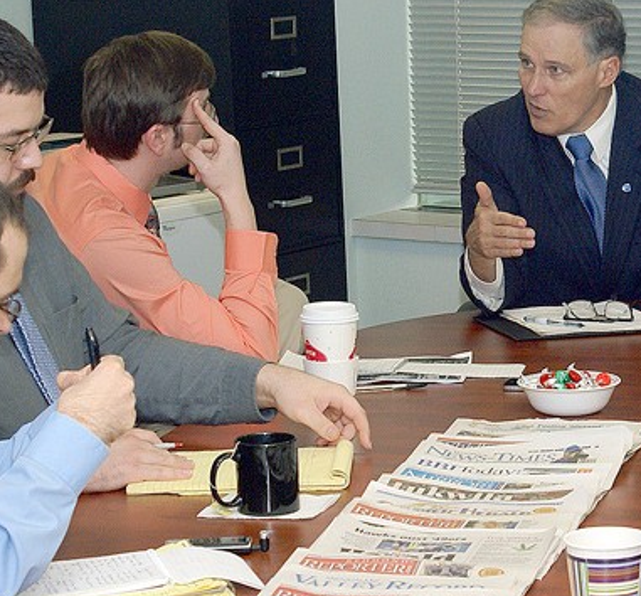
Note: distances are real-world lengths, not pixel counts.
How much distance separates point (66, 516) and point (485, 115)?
235 cm

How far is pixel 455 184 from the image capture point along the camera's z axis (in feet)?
18.3

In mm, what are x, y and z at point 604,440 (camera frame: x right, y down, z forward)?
(415, 207, 2525)

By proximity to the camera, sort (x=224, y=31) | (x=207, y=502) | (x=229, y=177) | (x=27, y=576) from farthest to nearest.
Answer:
(x=224, y=31) → (x=229, y=177) → (x=207, y=502) → (x=27, y=576)

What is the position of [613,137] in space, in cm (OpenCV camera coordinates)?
(66, -36, 393)

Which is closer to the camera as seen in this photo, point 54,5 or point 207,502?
point 207,502

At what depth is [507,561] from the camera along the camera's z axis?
2020 mm

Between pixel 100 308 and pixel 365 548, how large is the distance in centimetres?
104

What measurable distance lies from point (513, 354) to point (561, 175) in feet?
2.65

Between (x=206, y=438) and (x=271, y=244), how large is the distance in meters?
0.82

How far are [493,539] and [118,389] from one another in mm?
489

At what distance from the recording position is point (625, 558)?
67.2 inches

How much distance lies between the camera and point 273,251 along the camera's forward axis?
140 inches

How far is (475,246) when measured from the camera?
12.3 feet

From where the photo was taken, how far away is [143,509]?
2.38 metres

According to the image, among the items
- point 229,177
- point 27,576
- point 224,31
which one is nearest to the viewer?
point 27,576

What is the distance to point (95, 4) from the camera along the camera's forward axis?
16.6 feet

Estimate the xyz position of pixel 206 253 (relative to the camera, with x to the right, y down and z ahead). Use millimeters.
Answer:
(-319, -124, 4876)

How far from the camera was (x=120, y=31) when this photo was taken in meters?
5.02

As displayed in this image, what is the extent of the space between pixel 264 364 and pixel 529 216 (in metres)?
1.34

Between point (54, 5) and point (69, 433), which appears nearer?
point (69, 433)

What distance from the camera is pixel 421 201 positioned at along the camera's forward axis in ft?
18.7

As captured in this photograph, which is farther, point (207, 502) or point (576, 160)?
point (576, 160)
